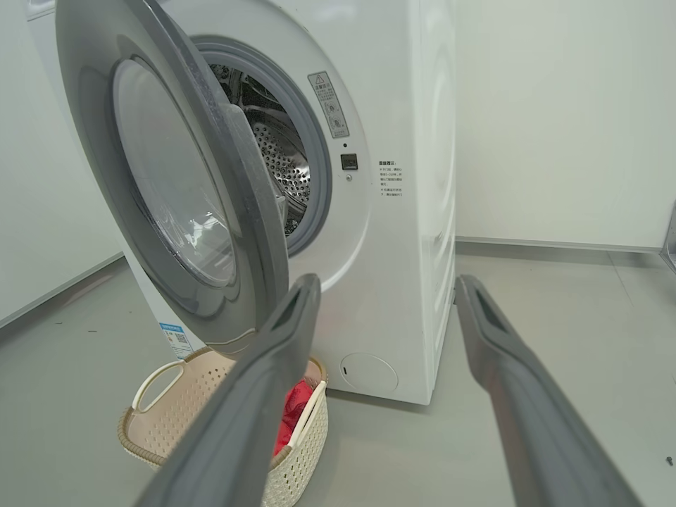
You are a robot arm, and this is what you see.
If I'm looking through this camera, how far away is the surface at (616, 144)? about 75.3 cm
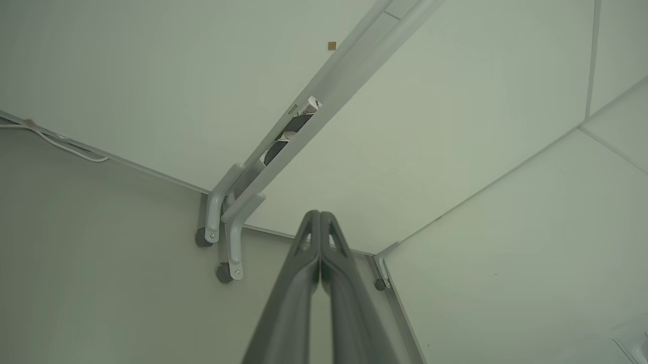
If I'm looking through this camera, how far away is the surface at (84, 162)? about 67.8 cm
